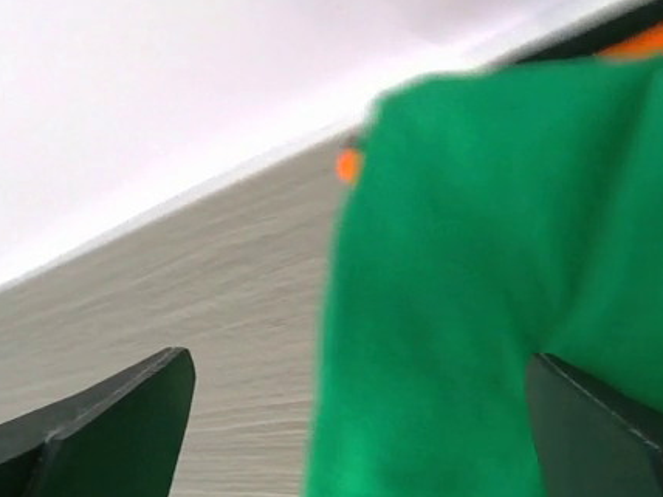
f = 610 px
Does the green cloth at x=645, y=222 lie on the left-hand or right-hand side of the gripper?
To center on the green cloth at x=645, y=222, the arm must translate right.
